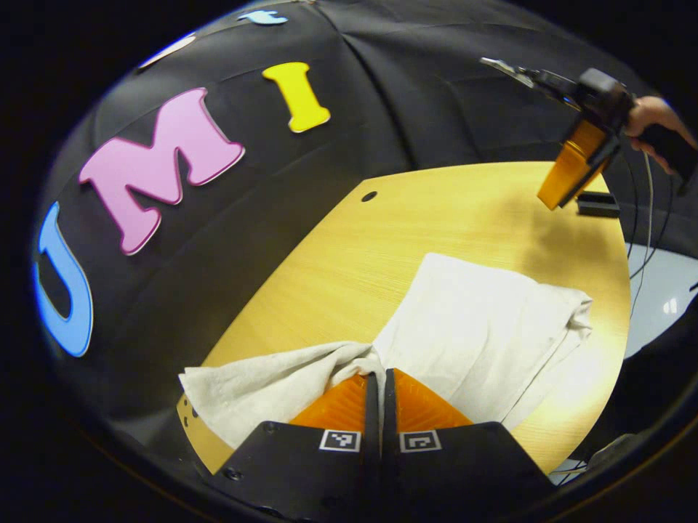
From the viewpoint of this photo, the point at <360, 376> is 0.117 m away.
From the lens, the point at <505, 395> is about 0.115 m away.
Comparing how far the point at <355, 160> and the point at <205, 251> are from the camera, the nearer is the point at <205, 251>.
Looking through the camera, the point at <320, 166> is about 0.587 m away.
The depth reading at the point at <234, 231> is 0.459 m.
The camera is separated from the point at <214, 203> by 0.406 m.
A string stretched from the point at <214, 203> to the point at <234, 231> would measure 0.085 m.
